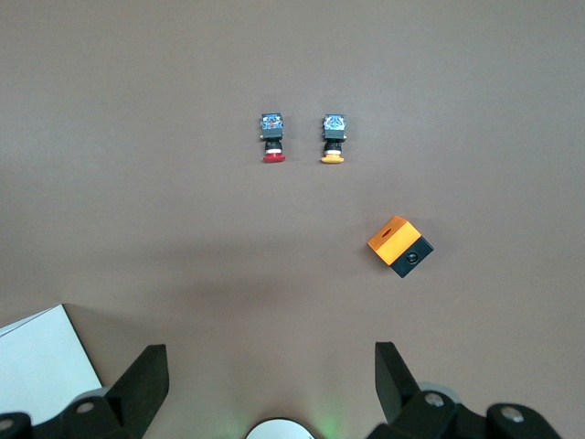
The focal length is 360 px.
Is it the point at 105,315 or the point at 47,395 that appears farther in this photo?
the point at 105,315

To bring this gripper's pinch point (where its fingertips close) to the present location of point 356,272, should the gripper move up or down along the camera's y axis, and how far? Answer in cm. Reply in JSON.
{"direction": "down", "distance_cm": 3.5}

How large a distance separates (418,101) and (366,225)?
0.233 metres

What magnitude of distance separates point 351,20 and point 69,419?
645 millimetres

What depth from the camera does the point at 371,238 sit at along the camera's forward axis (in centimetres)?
64.1

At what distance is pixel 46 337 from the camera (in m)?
0.595

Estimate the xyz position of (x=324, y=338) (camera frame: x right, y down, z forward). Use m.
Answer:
(0.058, 0.224, 0.673)

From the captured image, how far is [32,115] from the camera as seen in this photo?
0.616m

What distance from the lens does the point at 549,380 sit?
2.229 feet

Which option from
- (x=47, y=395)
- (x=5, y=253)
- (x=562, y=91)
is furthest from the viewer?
(x=5, y=253)

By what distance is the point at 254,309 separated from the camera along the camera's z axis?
26.18 inches

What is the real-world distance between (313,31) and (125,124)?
0.363 m

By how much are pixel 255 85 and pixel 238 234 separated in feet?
0.861

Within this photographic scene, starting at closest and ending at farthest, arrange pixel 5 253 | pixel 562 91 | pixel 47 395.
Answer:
1. pixel 47 395
2. pixel 562 91
3. pixel 5 253

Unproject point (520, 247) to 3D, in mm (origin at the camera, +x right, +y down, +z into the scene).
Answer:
(413, 48, 642)

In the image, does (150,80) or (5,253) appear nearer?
(150,80)

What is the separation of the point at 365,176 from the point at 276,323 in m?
0.319

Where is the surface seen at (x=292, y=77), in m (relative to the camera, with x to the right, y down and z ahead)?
(-0.004, -0.245, 0.602)

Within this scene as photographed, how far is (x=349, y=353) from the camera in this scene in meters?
0.677

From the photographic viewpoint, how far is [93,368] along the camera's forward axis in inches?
26.82

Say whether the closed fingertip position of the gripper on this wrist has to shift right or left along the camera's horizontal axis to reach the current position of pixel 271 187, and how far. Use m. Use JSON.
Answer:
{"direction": "left", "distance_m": 0.030}

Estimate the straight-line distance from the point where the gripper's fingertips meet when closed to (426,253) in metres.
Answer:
0.462

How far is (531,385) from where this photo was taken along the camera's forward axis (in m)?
0.682

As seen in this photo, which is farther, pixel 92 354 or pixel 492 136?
pixel 92 354

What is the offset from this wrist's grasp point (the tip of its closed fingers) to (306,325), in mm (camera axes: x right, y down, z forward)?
(33, 137, 505)

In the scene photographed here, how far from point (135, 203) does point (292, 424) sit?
51.8 cm

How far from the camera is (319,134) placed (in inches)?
24.30
